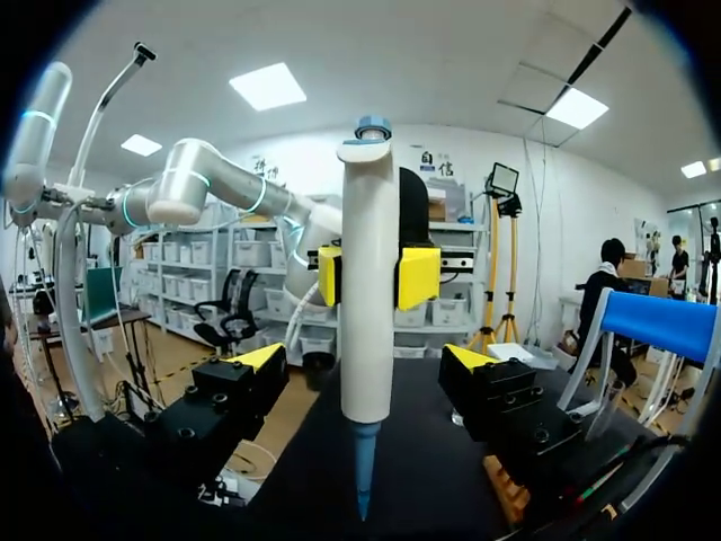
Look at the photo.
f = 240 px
At what distance from the camera does the spot at pixel (427, 286) appear in m? Digits only.
Answer: 0.11
If you measured straight from the pipette at (368, 293) to the spot at pixel (427, 286) with a ruler, what would you get in m? Digits only.
Answer: 0.03
Work out how far the pipette at (368, 293) is from the camera's viewpoint. (Unit: m) Digits only.
Answer: 0.09
What is the direct line distance between the spot at pixel (555, 271) and the spot at pixel (414, 167) in m? Digits only.
Answer: 2.03
What's the length of the vector from the spot at pixel (246, 157) to the spot at pixel (516, 136) in m? Digits only.
Answer: 3.45
Would you say the spot at pixel (414, 167) sits under 6 m away from the camera?
Answer: Yep.
Report the depth value at the spot at pixel (434, 136). (Unit: m) Digits only.
Answer: 2.32
How far is the spot at pixel (470, 316) from where the picture was taken in m? Digits only.
Answer: 2.06
